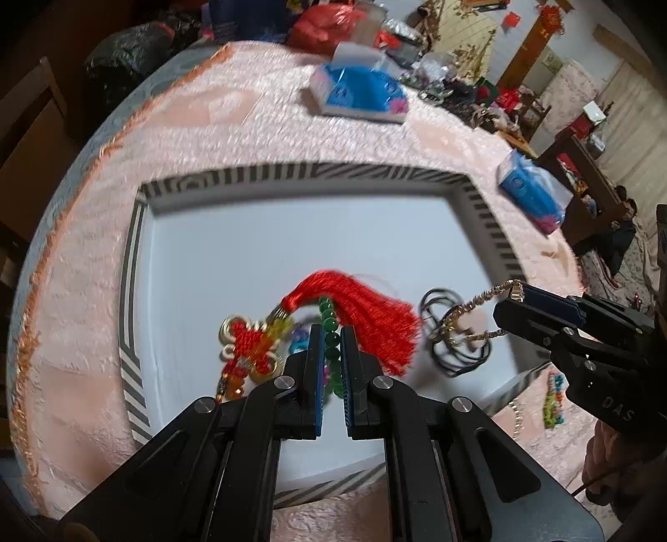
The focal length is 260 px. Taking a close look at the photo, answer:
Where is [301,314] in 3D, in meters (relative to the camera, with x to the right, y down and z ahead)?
(-0.020, 0.029, 0.176)

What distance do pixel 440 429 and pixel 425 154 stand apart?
1.129 ft

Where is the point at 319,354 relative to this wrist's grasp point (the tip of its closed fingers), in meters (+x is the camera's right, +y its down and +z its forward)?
(-0.004, -0.003, -0.033)

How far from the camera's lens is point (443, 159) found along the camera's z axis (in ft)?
1.057

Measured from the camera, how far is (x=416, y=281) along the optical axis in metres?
0.211

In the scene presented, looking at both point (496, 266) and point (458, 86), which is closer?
point (496, 266)

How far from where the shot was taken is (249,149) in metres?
0.240

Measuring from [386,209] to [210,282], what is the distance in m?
0.170

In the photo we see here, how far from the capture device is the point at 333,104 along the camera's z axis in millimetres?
289

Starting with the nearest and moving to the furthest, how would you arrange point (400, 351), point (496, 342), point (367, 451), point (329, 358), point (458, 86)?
point (329, 358), point (367, 451), point (400, 351), point (496, 342), point (458, 86)

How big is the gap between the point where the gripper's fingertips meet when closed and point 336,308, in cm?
5.2

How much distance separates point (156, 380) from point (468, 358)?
242mm

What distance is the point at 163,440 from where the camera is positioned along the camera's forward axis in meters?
0.049

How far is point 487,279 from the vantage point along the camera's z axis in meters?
0.235

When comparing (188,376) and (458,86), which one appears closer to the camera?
(188,376)

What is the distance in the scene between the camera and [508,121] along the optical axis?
1.511 meters

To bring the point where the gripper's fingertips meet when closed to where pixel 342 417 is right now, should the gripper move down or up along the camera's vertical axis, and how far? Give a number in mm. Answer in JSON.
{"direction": "down", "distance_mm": 61}

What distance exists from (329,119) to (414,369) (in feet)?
1.015

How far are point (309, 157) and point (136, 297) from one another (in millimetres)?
212

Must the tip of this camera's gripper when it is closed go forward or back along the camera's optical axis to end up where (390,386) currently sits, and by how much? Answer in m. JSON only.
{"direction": "back", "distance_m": 0.054}

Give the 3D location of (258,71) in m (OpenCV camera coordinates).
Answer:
(-0.126, -0.352, 0.336)

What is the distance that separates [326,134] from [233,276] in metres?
0.209

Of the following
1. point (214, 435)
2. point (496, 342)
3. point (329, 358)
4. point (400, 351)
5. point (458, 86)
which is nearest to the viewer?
point (214, 435)

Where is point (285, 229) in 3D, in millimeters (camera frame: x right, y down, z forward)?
(-36, -35, 203)

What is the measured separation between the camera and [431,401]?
73mm

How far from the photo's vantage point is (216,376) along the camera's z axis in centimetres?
14.5

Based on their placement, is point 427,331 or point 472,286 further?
point 472,286
